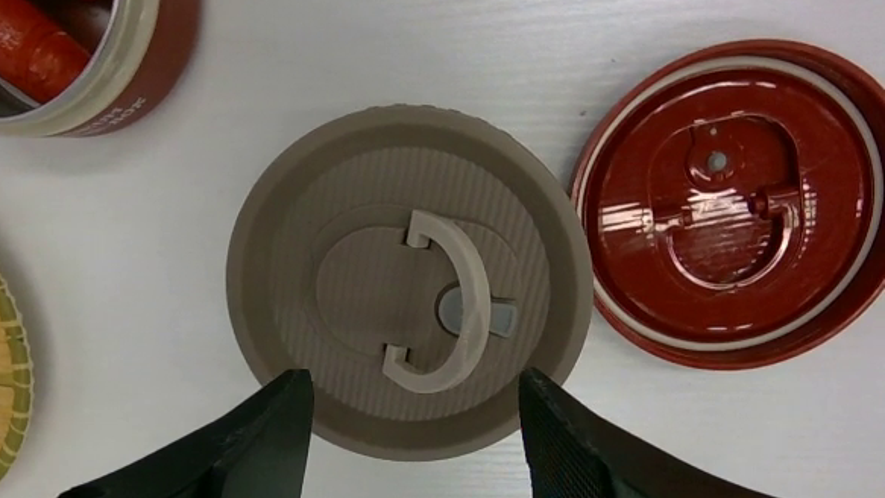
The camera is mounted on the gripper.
Is it untrue that the round grey lid at column 410, row 263 is not left of the red lid at column 727, row 190?
yes
Which side of the red lid at column 727, row 190, left or right from the camera's view, can a gripper come in from sideways with no risk of bumping the round grey lid at column 410, row 263?
right
